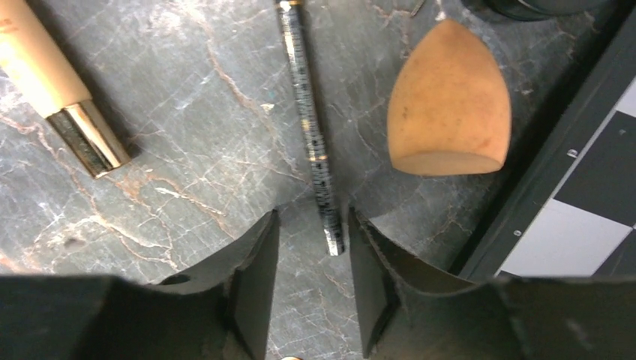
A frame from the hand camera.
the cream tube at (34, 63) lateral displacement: left: 10.0 cm
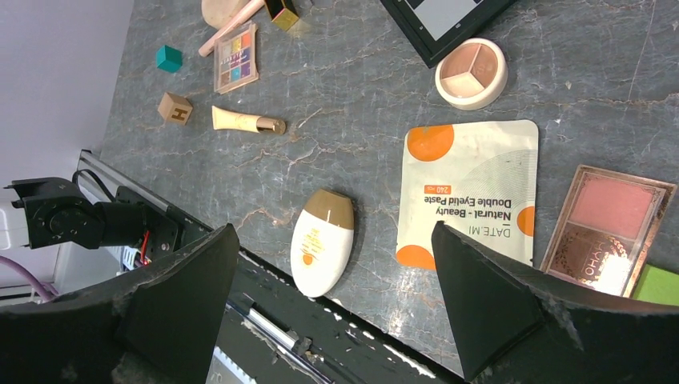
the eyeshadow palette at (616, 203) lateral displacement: right: 16.6 cm
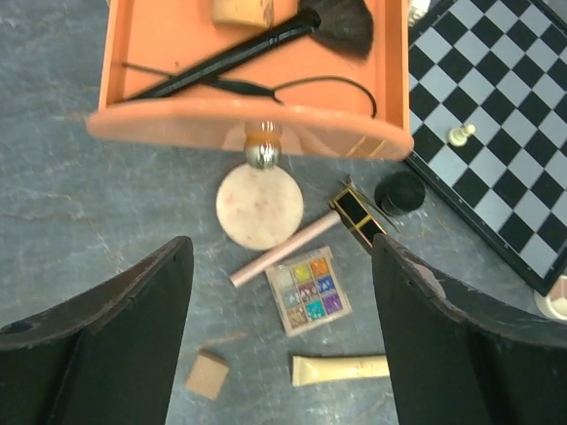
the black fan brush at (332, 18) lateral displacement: right: 3.5 cm
